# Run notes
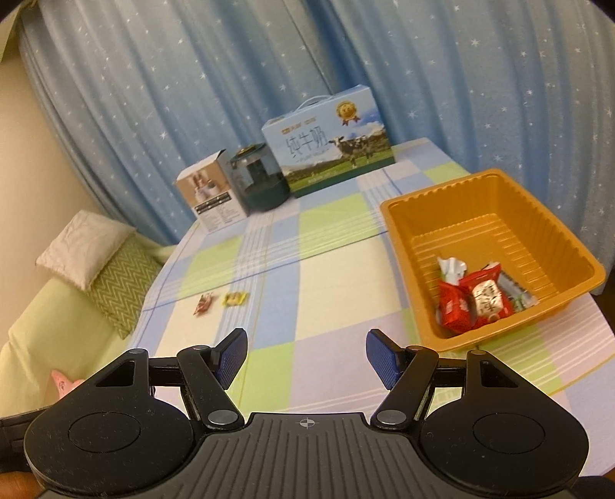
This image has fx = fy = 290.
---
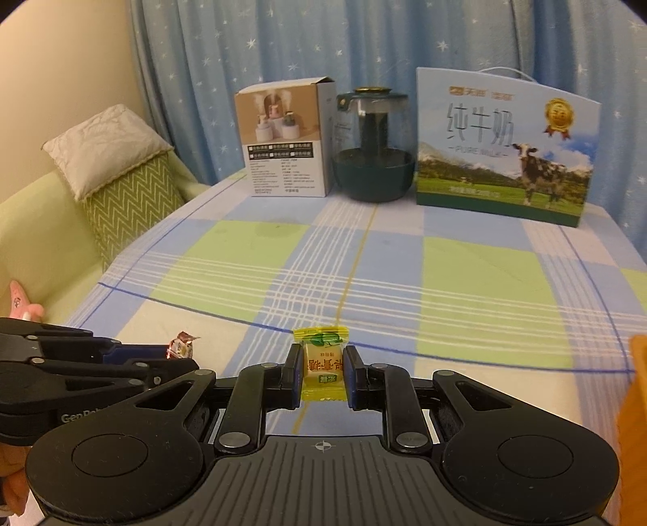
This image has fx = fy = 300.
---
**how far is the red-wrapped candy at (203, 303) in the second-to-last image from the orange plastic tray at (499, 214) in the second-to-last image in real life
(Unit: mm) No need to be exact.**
547

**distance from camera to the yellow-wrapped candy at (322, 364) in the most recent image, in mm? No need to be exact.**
138

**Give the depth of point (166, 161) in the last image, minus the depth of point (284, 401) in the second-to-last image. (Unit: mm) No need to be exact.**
710

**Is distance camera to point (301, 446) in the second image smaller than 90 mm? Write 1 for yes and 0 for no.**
1

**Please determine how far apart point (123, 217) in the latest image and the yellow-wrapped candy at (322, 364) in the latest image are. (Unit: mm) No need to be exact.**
1091

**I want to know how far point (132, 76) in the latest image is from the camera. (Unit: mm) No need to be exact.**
1030

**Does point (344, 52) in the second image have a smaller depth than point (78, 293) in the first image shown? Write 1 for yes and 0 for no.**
1

